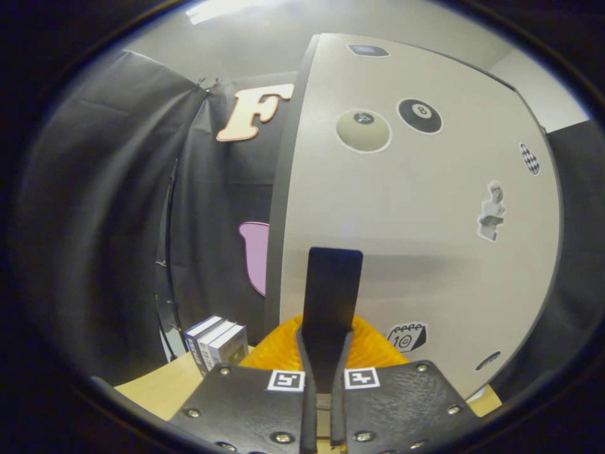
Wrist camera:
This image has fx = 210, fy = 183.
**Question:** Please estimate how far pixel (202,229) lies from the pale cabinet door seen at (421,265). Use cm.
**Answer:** around 75.9 centimetres

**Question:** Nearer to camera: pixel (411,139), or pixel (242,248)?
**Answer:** pixel (411,139)

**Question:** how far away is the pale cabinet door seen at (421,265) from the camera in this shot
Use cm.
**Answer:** around 14.3 centimetres

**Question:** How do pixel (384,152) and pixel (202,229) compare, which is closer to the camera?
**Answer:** pixel (384,152)

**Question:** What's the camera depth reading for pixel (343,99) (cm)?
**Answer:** around 15.8 centimetres

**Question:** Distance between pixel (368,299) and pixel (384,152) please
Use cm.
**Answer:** around 13.8 centimetres

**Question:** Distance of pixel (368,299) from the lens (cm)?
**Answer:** around 14.5 centimetres

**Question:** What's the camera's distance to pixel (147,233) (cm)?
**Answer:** around 66.1 centimetres

